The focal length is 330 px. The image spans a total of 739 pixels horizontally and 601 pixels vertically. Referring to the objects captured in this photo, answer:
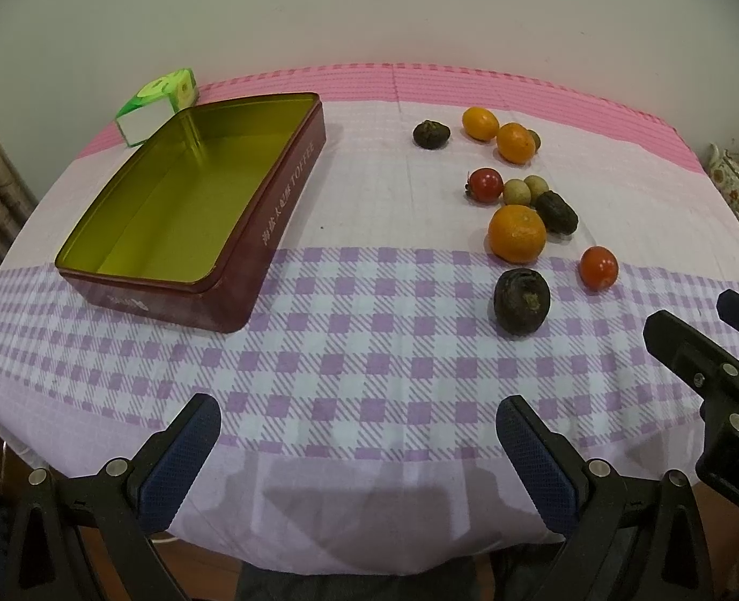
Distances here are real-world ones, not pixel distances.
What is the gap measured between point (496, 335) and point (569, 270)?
88 mm

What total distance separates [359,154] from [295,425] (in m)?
0.24

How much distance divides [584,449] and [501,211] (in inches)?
6.33

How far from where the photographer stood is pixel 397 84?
0.39 metres

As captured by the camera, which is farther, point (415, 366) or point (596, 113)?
point (596, 113)

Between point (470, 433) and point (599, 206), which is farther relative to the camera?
point (599, 206)

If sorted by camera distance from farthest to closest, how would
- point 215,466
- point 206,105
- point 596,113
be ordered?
point 596,113 > point 206,105 > point 215,466

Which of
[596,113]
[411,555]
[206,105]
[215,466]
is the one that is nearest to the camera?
[411,555]

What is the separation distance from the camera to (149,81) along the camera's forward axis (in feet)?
1.37

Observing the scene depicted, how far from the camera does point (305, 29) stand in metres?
0.38

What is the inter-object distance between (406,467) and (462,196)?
0.676 feet

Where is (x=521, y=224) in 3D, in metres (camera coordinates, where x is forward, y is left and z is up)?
(0.197, -0.100, 0.050)

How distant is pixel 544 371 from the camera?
0.17 metres

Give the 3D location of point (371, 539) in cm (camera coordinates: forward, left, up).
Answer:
(12.9, -0.2, -11.5)

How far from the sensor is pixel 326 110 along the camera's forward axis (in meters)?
0.34

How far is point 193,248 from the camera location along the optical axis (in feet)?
0.76

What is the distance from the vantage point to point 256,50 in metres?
0.41

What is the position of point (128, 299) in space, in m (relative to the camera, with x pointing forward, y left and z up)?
(0.177, 0.160, 0.000)

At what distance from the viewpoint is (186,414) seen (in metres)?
0.08

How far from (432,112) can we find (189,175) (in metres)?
0.28

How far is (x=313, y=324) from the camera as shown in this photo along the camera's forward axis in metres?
0.20

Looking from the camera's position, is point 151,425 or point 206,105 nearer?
point 151,425

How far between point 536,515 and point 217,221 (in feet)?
0.98
